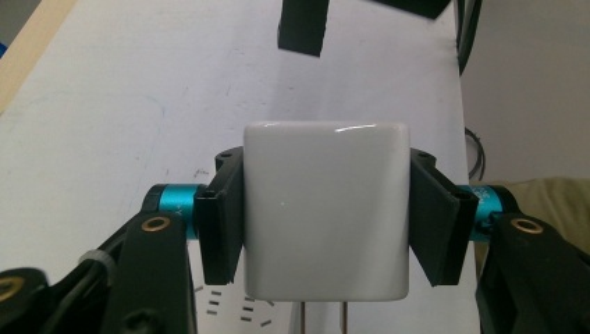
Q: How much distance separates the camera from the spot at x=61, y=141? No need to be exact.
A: Around 0.32 m
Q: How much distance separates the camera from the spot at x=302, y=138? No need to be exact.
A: Around 0.07 m
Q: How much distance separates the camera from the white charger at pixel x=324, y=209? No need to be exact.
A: Around 0.07 m
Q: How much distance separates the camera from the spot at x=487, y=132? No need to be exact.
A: Around 0.97 m
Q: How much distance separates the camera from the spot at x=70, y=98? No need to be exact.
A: Around 0.35 m
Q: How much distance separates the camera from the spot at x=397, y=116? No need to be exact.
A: Around 0.29 m
